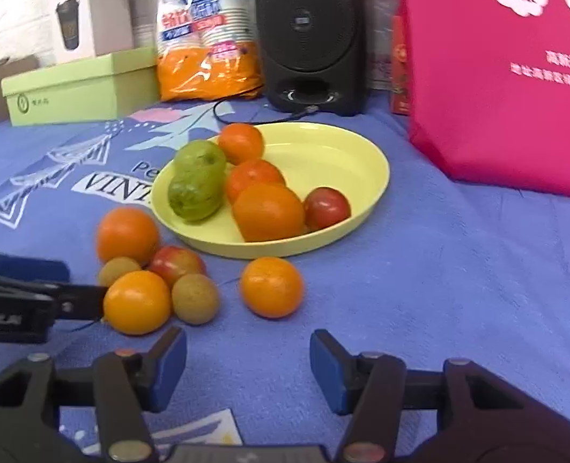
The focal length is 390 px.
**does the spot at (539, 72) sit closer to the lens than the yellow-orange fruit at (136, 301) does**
No.

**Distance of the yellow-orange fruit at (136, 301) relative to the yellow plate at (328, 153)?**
~0.230m.

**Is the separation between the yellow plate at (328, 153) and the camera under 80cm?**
Yes.

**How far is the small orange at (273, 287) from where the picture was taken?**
~0.194m.

